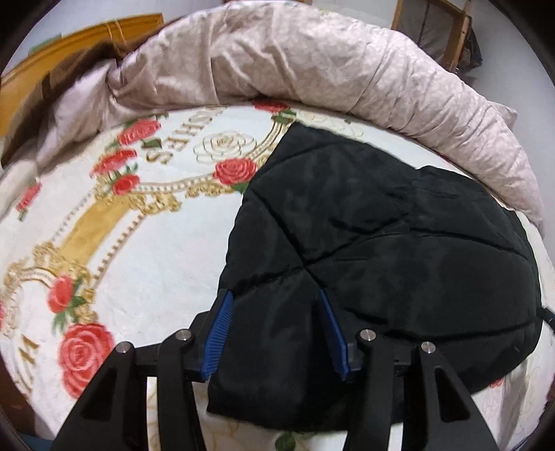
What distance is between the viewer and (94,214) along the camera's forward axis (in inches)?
8.41

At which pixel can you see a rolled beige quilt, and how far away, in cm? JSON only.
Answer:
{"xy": [312, 62], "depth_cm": 35.4}

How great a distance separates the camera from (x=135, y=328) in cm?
15.0

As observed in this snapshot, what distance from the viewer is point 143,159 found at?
0.291 metres

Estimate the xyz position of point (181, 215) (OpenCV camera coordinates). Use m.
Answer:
(-0.110, -0.025, 0.233)

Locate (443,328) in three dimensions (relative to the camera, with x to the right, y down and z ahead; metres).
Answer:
(0.113, 0.061, 0.099)

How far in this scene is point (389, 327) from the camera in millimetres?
111

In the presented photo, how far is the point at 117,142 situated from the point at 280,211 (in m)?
0.420

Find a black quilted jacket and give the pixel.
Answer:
(381, 243)

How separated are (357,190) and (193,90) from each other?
18.11 inches

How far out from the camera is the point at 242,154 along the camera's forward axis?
31.5cm

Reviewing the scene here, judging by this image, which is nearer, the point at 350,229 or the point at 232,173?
the point at 350,229

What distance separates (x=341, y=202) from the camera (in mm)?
156

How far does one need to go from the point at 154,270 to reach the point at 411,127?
2.109ft

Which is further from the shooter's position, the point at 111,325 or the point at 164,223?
the point at 164,223

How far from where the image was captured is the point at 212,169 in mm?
288

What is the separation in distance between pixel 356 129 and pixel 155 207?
1.468 ft

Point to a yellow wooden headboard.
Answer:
[69, 45]

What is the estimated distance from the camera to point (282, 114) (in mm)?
421

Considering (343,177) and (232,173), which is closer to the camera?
(343,177)
